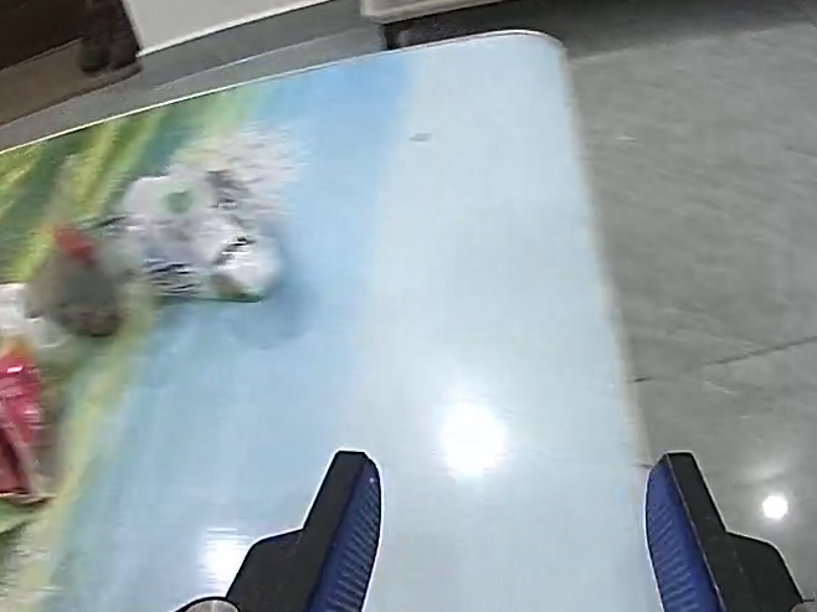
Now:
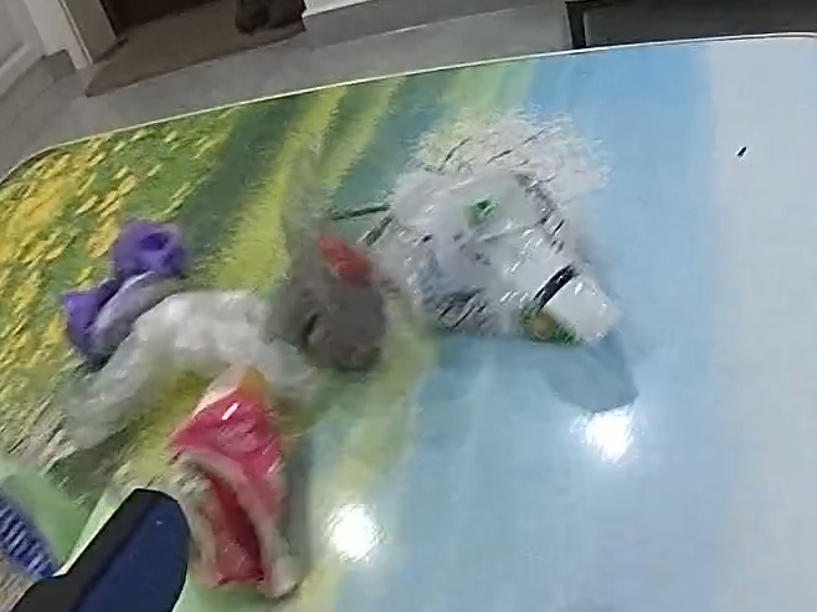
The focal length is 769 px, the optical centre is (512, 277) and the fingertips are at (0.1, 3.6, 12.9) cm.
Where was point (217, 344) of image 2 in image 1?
[0, 324]
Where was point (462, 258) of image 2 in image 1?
[170, 239]
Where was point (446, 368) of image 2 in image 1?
[162, 328]
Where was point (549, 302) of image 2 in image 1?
[225, 266]
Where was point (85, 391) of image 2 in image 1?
out of view
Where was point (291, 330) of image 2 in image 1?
[50, 308]
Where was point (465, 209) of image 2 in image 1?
[165, 199]
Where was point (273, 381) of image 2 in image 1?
[38, 347]
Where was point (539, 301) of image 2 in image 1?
[218, 266]
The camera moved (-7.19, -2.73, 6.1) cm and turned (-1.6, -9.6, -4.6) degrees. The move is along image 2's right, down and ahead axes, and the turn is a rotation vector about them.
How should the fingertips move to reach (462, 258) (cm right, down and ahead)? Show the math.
Match in image 1: (170, 239)
Lens distortion: too large to triangulate
Depth ≈ 25.2 cm
Right of the camera = (x - centre x) * depth / focal length = (462 - 512) * 25.2 / 769 = -1.6 cm
Down from the camera = (y - centre y) * depth / focal length = (258 - 277) * 25.2 / 769 = -0.6 cm
Offset = (right, down, depth) - fingertips = (-1.6, -0.6, 25.2) - (0.1, 3.6, 12.9) = (-1.7, -4.2, 12.3) cm
If I closed now, would that point be between the fingertips? no
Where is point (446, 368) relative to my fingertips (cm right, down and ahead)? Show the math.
Match in image 1: (162, 328)
Lens distortion: too large to triangulate
Depth ≈ 25.7 cm
Right of the camera = (x - centre x) * depth / focal length = (446 - 512) * 25.7 / 769 = -2.2 cm
Down from the camera = (y - centre y) * depth / focal length = (368 - 277) * 25.7 / 769 = 3.0 cm
Offset = (right, down, depth) - fingertips = (-2.2, 3.0, 25.7) - (0.1, 3.6, 12.9) = (-2.3, -0.6, 12.8) cm
If I closed now, would that point be between the fingertips? no
